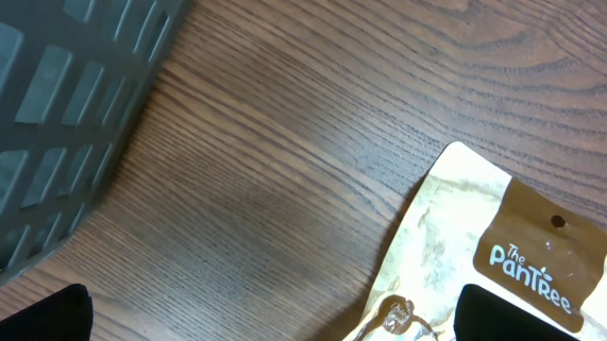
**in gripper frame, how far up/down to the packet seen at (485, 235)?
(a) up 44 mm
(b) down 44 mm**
(b) down 44 mm

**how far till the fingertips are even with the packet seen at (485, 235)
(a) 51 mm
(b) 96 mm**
(b) 96 mm

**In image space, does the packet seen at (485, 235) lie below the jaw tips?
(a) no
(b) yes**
(a) no

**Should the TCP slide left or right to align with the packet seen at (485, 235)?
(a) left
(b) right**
(b) right

